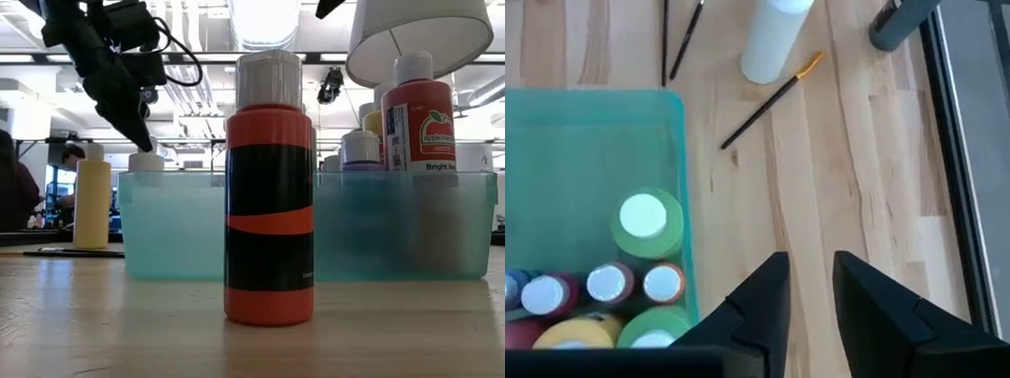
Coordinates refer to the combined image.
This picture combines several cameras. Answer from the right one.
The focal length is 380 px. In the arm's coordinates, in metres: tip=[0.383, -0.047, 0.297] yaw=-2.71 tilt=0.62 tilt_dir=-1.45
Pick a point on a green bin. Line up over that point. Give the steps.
Green bin: pixel (563, 128)
Where the gripper would land: (732, 288)
Gap right in the image ~ -0.180 m
Gap up in the image ~ 0.161 m
Image right, in the arm's axes = (cos(yaw), sin(yaw)) = (cos(-2.71), sin(-2.71)) = (-0.908, -0.418)
Image up, in the arm's axes = (-sin(yaw), cos(yaw)) = (0.418, -0.908)
Move = gap right * image right + gap up * image up = -0.180 * (-0.908, -0.418) + 0.161 * (0.418, -0.908) = (0.231, -0.071) m
Target = tip + move = (0.383, -0.047) + (0.231, -0.071) = (0.614, -0.118) m
Length of the move = sqrt(0.231**2 + (-0.071)**2) = 0.242 m
Lined up to begin with (within 0.02 m)? 0.242 >= 0.02, so no
